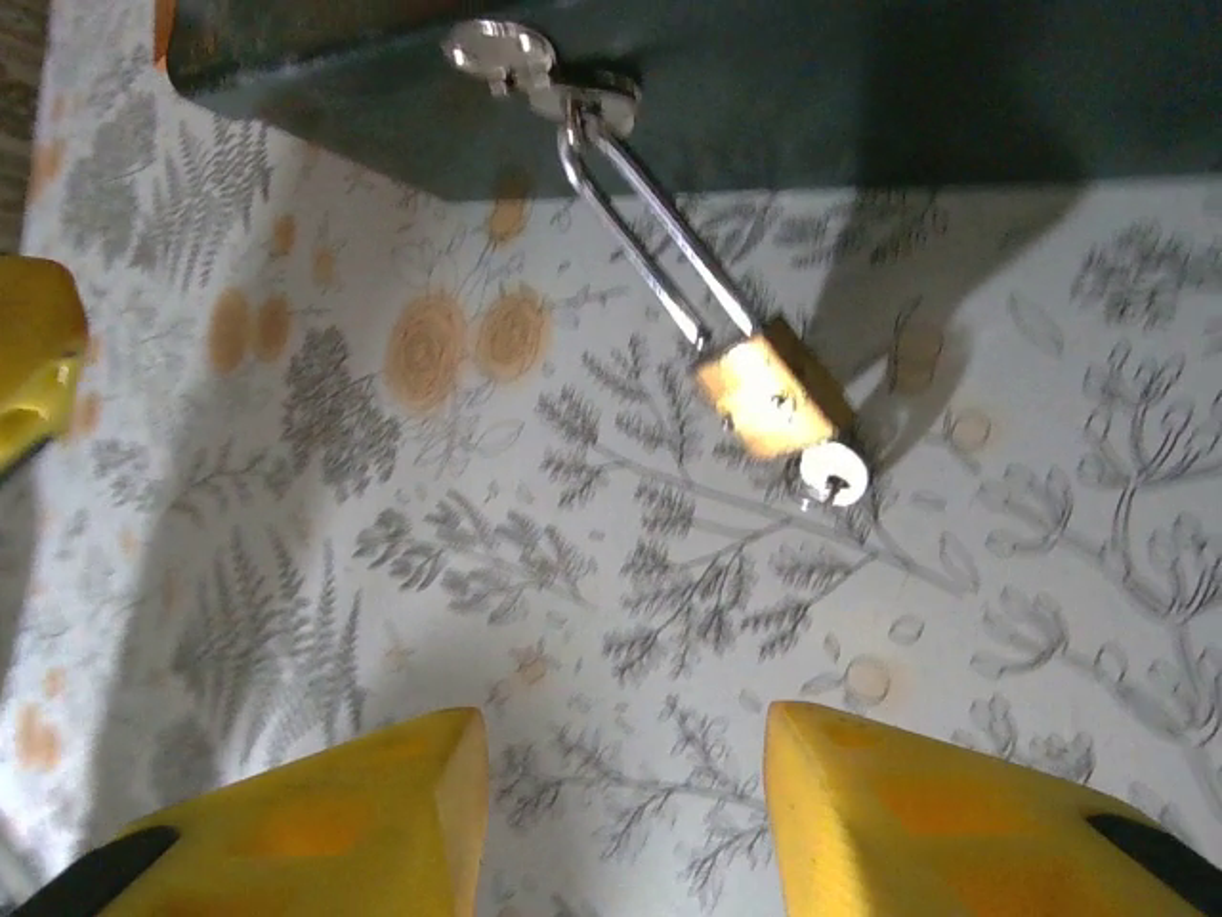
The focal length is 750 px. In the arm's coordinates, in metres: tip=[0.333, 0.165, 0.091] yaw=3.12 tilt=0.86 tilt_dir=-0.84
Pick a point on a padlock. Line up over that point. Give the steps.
Padlock: pixel (770, 392)
Spot straight below the gripper: (861, 669)
Gap right in the image ≈ -0.005 m
Gap up in the image ≈ 0.056 m
Image right, in the arm's axes = (cos(yaw), sin(yaw)) = (cos(3.12), sin(3.12)) = (-1.000, 0.022)
Image up, in the arm's axes = (-sin(yaw), cos(yaw)) = (-0.022, -1.000)
Move = gap right × image right + gap up × image up = -0.005 × (-1.000, 0.022) + 0.056 × (-0.022, -1.000) = (0.004, -0.056) m
New position = tip + move = (0.333, 0.165) + (0.004, -0.056) = (0.337, 0.109) m
Length of the move = √(0.004² + (-0.056)²) = 0.056 m
Lined up before the move (within 0.02 m)? 0.056 ≥ 0.02, so no
